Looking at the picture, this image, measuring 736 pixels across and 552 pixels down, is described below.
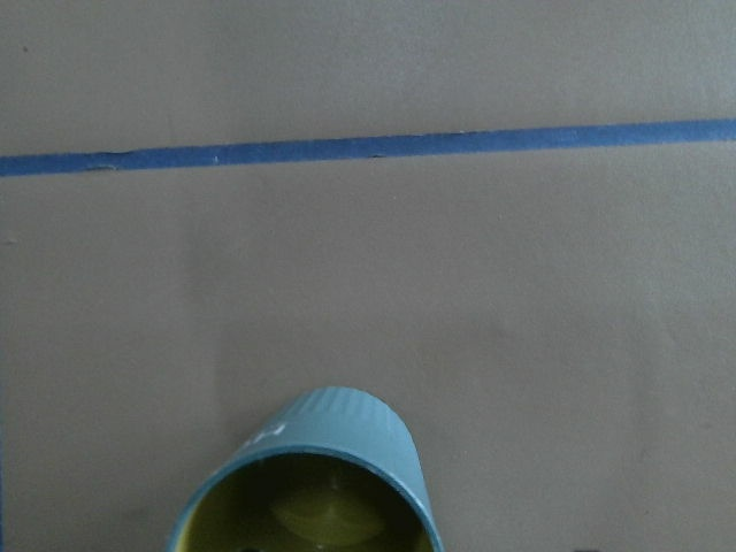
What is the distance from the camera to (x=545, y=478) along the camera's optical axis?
0.818 feet

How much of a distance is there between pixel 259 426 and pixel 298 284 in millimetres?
69

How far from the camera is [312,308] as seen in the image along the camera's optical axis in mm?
252

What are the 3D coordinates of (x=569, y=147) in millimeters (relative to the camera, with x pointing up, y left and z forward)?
(59, -94, 249)

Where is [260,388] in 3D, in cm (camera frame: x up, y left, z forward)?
(-5.4, 5.2, 25.2)

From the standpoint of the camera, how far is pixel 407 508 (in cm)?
24.1

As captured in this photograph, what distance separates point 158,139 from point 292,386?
0.134 metres

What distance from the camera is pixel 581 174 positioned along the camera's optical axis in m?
0.249

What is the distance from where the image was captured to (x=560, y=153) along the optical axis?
24.9 centimetres

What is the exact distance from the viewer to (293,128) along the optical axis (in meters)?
0.252

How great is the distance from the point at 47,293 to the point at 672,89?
311 mm

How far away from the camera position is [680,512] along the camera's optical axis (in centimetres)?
24.8

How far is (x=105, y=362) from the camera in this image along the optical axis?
254 millimetres

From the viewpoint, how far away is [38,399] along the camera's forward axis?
254mm

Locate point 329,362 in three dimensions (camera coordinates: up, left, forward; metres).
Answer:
(-0.042, 0.019, 0.251)

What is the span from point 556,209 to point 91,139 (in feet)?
0.732

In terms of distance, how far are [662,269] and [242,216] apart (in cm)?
19.9

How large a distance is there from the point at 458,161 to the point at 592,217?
6.8 cm
